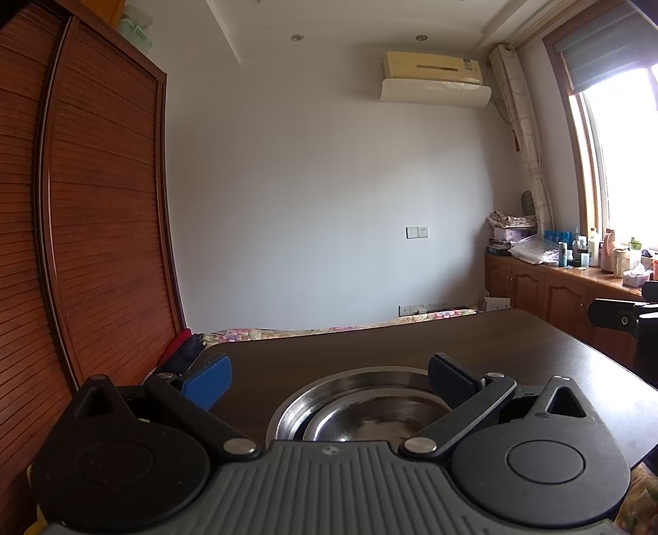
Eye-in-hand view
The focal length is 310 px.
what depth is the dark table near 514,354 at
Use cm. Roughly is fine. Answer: 40 cm
